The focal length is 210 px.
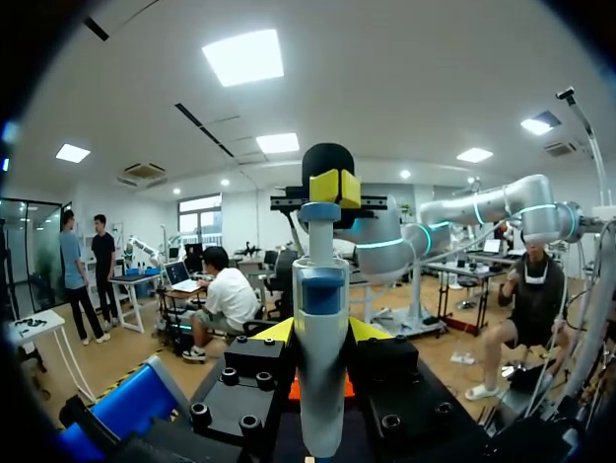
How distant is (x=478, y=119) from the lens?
1.827 meters

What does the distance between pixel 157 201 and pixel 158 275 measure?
3597 millimetres

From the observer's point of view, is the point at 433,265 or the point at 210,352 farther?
the point at 433,265

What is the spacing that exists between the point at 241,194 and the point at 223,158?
195.9cm

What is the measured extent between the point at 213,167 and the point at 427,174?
193.74 inches

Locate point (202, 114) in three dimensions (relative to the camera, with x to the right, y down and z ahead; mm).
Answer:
(-1230, -1361, 1919)

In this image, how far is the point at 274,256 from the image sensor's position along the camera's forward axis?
104.68 inches

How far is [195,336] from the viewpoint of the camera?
1.577 metres

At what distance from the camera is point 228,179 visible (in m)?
4.392

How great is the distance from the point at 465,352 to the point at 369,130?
3.070 meters

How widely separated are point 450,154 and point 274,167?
3.562 metres

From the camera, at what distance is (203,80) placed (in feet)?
4.517

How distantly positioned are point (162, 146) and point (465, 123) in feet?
14.370

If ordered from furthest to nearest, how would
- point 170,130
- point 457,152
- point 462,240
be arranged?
point 462,240 → point 457,152 → point 170,130

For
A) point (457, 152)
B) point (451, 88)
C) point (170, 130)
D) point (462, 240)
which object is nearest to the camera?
point (451, 88)

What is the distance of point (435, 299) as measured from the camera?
296.4 centimetres

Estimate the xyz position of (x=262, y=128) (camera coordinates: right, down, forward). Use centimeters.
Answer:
(-62.8, -139.7, 256.6)

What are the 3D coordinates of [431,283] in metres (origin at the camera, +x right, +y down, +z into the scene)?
(2.682, 1.125, 3.907)

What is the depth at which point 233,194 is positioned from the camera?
5305 mm

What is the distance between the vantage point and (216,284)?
1.615 m

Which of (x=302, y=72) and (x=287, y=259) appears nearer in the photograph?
(x=302, y=72)

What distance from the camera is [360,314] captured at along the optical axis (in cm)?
272.8

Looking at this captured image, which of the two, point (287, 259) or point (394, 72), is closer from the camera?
point (394, 72)
